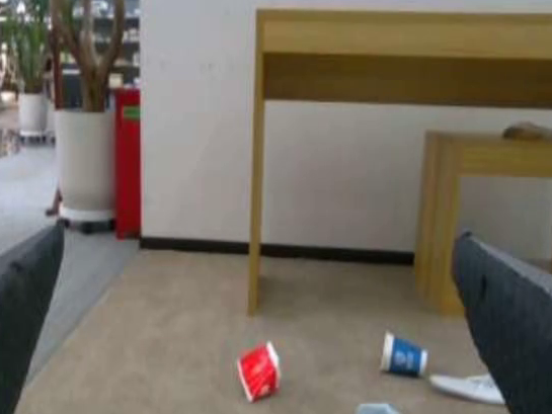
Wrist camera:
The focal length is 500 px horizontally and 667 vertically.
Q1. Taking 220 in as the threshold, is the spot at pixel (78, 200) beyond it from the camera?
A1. nope

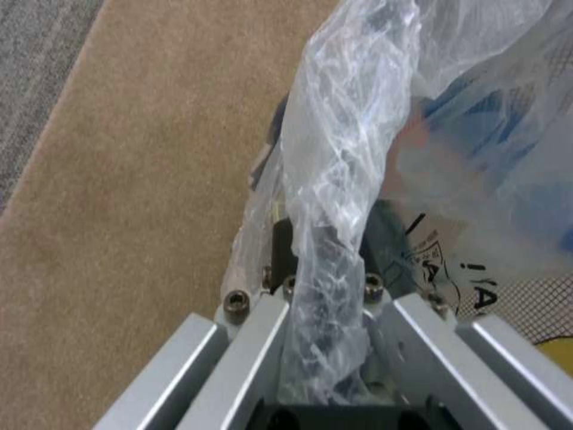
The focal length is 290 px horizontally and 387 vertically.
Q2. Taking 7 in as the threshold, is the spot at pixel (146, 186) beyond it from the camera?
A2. yep

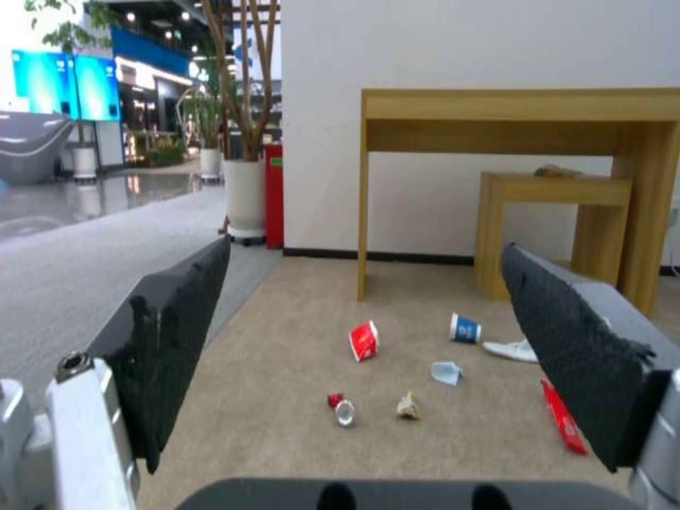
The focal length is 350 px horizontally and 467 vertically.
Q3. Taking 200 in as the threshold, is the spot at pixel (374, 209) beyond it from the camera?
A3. nope

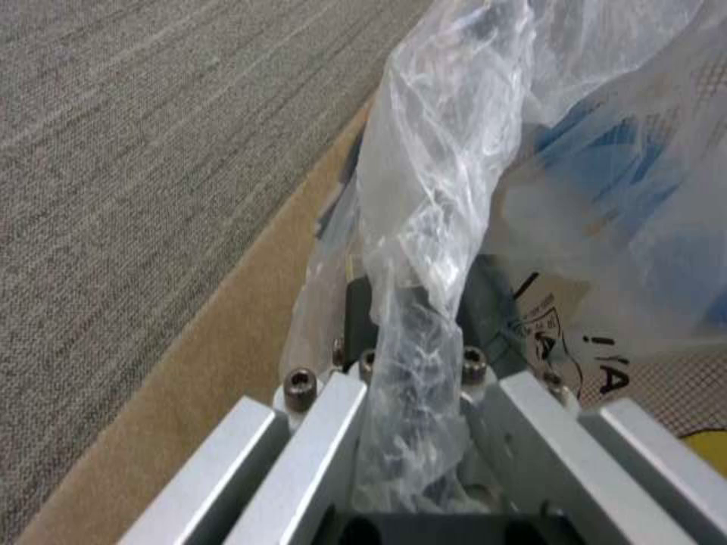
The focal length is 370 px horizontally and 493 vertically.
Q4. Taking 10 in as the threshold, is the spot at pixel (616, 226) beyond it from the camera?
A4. nope

